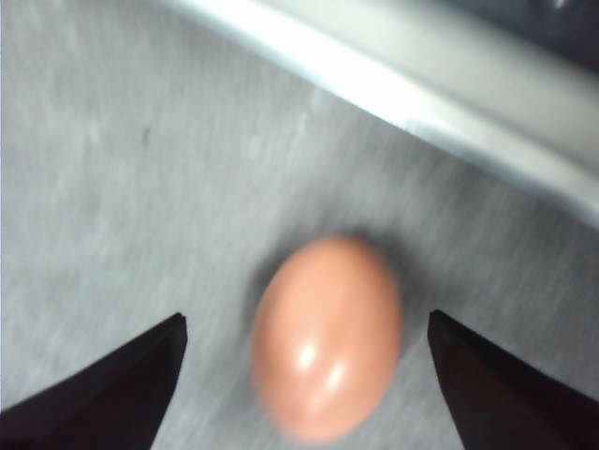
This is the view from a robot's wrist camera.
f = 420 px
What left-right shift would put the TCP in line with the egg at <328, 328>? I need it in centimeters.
0.5 centimeters right
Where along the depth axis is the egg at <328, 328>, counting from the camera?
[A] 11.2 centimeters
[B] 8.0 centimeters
[A]
